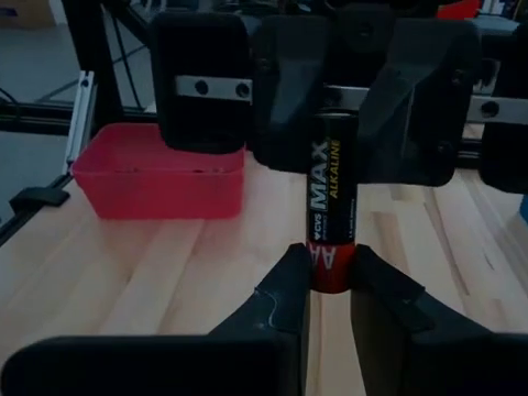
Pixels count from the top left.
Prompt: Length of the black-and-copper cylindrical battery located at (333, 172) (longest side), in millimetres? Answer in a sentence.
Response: The longest measurement of the black-and-copper cylindrical battery located at (333, 172) is around 47mm.

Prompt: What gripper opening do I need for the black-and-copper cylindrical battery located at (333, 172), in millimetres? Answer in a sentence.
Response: The real width of the black-and-copper cylindrical battery located at (333, 172) is roughly 12mm.

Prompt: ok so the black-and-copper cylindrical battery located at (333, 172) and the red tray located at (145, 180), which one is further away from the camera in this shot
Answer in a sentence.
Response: Ranking the black-and-copper cylindrical battery located at (333, 172) and the red tray located at (145, 180) by depth, the farther comes out as the red tray.

